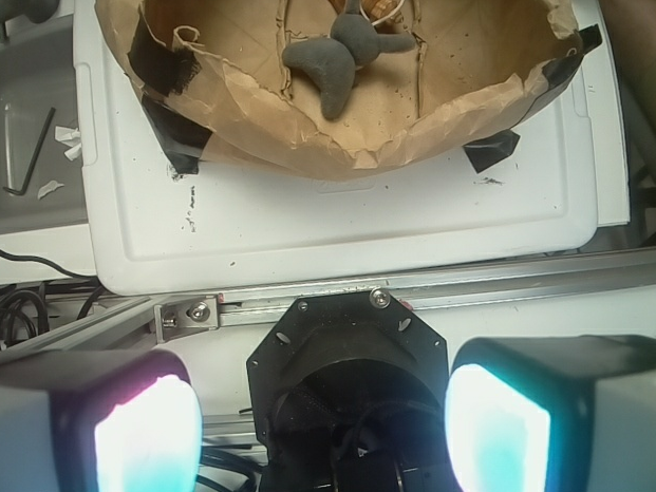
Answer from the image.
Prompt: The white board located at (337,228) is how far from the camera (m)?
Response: 0.28

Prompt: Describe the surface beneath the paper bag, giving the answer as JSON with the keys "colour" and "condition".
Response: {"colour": "white", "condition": "marked with a few dark scuffs"}

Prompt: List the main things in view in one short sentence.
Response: There is an open brown paper bag with a grey object in it, a white plastic surface, black tape, metal rails, cables, a hex key and a black gripper mount with two glowing fingers.

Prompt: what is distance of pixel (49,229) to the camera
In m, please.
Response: 0.27

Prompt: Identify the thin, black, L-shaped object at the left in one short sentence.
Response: It looks like a hex key.

